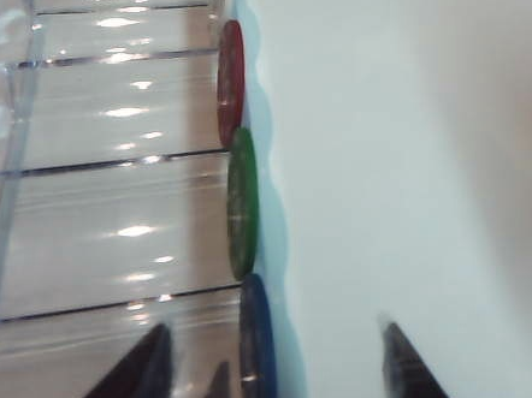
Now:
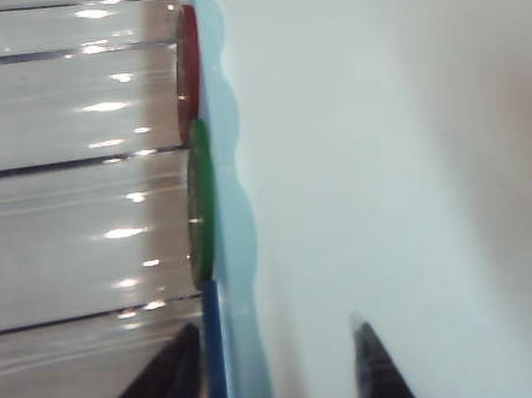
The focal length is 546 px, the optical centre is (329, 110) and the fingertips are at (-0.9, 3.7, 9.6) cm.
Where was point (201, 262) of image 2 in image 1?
[244, 255]
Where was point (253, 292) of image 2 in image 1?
[284, 284]
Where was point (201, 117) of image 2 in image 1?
[244, 124]
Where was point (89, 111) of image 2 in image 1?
[138, 112]
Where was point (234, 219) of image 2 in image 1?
[270, 216]
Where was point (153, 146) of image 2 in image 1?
[196, 147]
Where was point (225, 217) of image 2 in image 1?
[264, 214]
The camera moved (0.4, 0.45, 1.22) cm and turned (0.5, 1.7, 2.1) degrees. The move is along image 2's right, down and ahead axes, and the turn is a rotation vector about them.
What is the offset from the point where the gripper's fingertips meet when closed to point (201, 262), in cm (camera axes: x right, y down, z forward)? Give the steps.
Match in image 1: (244, 255)
Lens distortion: small
Without the rotation = (244, 255) rotated by (-0.5, -1.7, -2.1) degrees = (233, 264)
Disparity in x = 233 - 201 = 32 px
Pixels from centre = 233 - 329 = -96 px
Depth = (focal length * move right - pixels from centre * move ahead) / disparity = (546 * 0.4 - (-96) * 1.22) / 32 = (218.4 - (-117.12)) / 32 = 335.52 / 32 = 10.5 cm
Right of the camera = (x - centre x) * depth / focal length = (201 - 329) * 10.5 / 546 = -2.5 cm
Down from the camera = (y - centre y) * depth / focal length = (262 - 110) * 10.5 / 546 = 2.9 cm
From the fingertips = (right, down, depth) - fingertips = (-2.5, 2.9, 10.5) - (-0.9, 3.7, 9.6) = (-1.6, -0.8, 0.9) cm
If I closed now, would that point be between the fingertips? maybe
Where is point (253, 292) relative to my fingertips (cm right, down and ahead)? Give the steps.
Match in image 1: (284, 284)
Lens distortion: small
Without the rotation = (284, 284) rotated by (-0.5, -1.7, -2.1) degrees = (274, 292)
Disparity in x = 274 - 253 = 21 px
Pixels from centre = 274 - 329 = -55 px
Depth = (focal length * move right - pixels from centre * move ahead) / disparity = (546 * 0.4 - (-55) * 1.22) / 21 = (218.4 - (-67.1)) / 21 = 285.5 / 21 = 13.6 cm
Right of the camera = (x - centre x) * depth / focal length = (253 - 329) * 13.6 / 546 = -1.9 cm
Down from the camera = (y - centre y) * depth / focal length = (292 - 110) * 13.6 / 546 = 4.5 cm
From the fingertips = (right, down, depth) - fingertips = (-1.9, 4.5, 13.6) - (-0.9, 3.7, 9.6) = (-1.0, 0.8, 4.0) cm
If I closed now, would that point be between the fingertips? no
